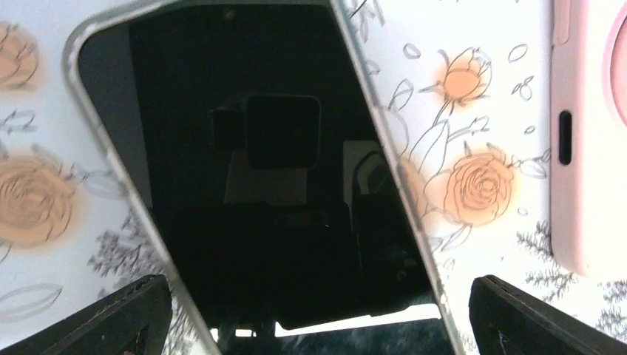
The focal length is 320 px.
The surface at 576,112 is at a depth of 10.7 centimeters.
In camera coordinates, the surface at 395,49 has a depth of 10.4 centimeters.
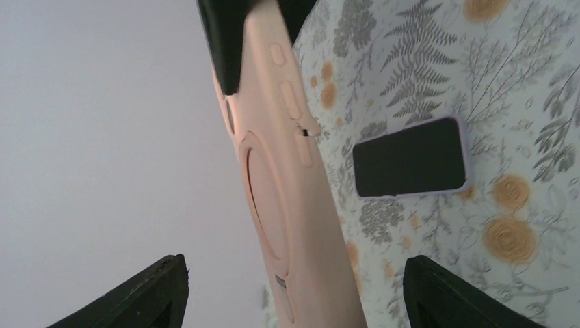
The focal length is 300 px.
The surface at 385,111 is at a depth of 36.7 centimeters.
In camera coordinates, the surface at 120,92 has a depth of 46.9 centimeters.
